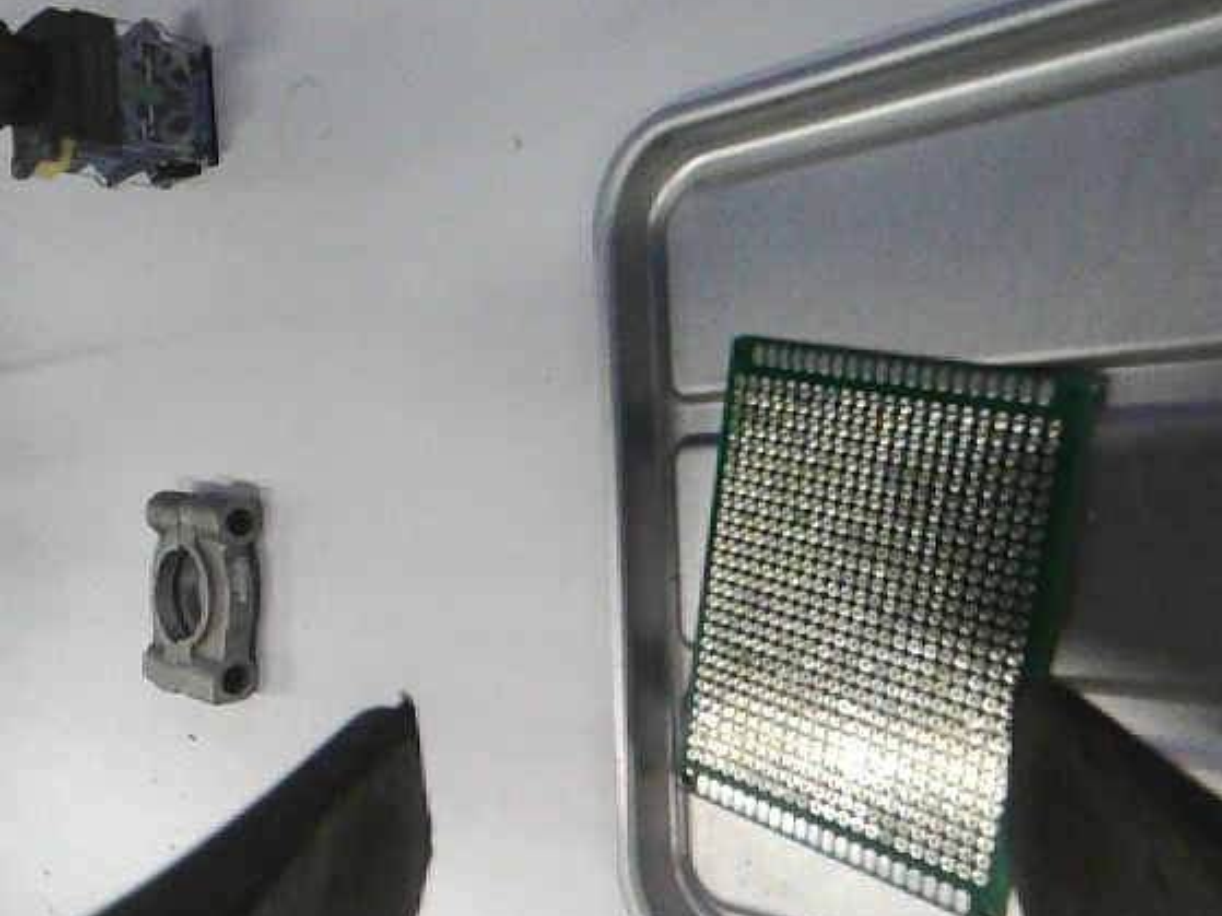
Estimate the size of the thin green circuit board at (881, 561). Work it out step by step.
True size ≈ 8.0 cm
Opposite edges: (827, 853), (920, 359)
Apparent size = √((920 − 827)² + (853 − 359)²) = 503 px
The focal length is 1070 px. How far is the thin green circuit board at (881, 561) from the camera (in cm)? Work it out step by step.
Depth = focal length × true size / apparent size = 1070 × 8.0 / 503 = 17.0 cm
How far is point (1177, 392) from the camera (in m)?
0.142
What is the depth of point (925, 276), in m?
0.163
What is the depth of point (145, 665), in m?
0.296
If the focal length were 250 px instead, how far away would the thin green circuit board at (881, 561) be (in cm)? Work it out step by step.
Depth = focal length × true size / apparent size = 250 × 8.0 / 503 = 4.0 cm
